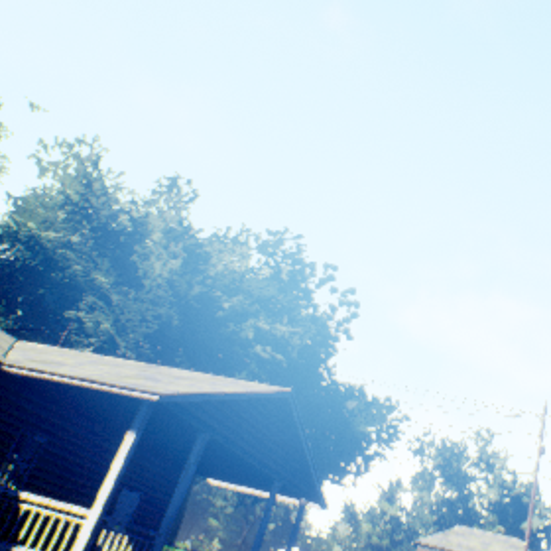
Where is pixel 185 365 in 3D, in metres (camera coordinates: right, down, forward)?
(-7.84, 8.77, 64.67)

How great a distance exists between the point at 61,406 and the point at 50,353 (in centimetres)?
209

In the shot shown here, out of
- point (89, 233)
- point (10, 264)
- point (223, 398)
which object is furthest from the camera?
point (89, 233)

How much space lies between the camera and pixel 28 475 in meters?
18.8

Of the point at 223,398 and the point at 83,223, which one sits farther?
the point at 83,223

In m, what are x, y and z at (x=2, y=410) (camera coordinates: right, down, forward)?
(-6.56, 3.42, 17.86)

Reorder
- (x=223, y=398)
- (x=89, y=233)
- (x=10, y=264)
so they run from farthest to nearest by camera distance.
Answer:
(x=89, y=233) > (x=10, y=264) > (x=223, y=398)

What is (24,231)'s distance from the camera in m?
67.8

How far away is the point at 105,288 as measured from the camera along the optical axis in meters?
67.9

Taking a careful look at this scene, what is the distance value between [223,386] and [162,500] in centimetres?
868

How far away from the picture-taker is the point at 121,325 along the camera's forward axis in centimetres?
6470

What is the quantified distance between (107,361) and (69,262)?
51.7 metres

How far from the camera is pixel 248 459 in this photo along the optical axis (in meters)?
18.6

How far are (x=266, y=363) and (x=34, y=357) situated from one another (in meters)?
47.5

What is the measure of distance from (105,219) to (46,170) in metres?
8.08

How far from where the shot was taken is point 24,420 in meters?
18.5

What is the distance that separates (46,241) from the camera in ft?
227

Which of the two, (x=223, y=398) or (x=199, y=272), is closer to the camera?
(x=223, y=398)

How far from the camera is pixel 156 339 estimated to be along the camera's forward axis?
67.0 metres

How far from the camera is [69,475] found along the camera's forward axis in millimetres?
20022

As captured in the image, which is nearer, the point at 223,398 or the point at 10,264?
the point at 223,398

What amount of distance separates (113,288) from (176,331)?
26.7ft

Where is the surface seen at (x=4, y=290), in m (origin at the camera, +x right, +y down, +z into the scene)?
(-24.73, 1.45, 67.55)
